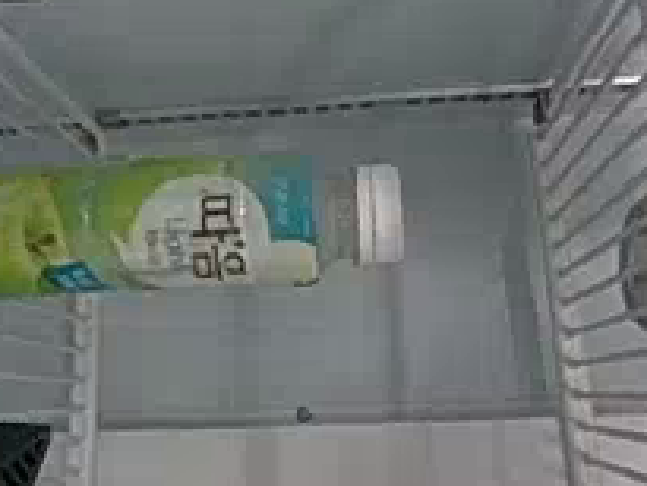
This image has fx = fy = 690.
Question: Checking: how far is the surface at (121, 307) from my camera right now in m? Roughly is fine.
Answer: 0.44

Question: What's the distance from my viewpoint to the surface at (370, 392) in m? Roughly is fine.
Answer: 0.42

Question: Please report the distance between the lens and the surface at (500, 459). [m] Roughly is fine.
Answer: 0.39

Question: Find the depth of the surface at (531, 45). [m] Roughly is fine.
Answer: 0.37

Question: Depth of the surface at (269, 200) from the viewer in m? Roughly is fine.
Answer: 0.26

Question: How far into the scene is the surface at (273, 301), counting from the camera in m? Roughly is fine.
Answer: 0.44

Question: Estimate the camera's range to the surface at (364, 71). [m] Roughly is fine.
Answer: 0.39

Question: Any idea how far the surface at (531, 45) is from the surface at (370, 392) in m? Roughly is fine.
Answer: 0.22

